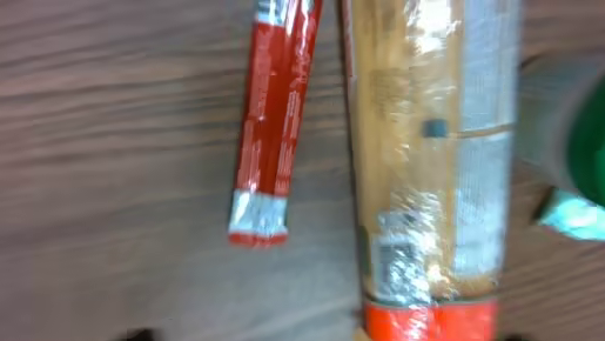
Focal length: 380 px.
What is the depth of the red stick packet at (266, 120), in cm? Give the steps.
Real size ≈ 2.8 cm
Edges: (243, 117), (300, 125)
Size in the image = √((300 − 243)² + (125 − 117)²) = 58 px
Depth = focal length × real size ÷ size in the image = 380 × 2.8 ÷ 58 = 18.3 cm
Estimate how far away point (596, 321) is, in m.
0.296
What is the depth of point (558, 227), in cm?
23.7
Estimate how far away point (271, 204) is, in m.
0.207
